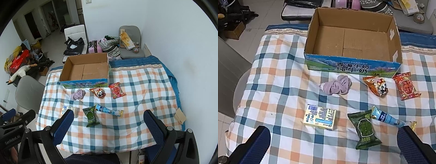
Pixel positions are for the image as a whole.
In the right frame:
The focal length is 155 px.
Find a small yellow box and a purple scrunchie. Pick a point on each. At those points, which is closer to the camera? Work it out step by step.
Small yellow box: at (320, 117), depth: about 45.3 cm
Purple scrunchie: at (337, 85), depth: about 50.9 cm
Comparison: 45.3 < 50.9
Closer: small yellow box
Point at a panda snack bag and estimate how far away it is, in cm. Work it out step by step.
Pixel: (376, 85)
Opposite edges: (369, 76), (385, 94)
Size in pixels = sqrt((385 - 369)^2 + (94 - 76)^2) = 24 px
Actual size: about 8.4 cm
Depth = focal length * actual size / size in pixels = 155 * 8.4 / 24 = 54.2 cm
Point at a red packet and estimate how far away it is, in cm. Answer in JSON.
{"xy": [406, 85], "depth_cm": 52.7}
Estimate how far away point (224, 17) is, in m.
1.36
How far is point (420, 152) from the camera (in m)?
0.08
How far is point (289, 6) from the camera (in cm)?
120.3
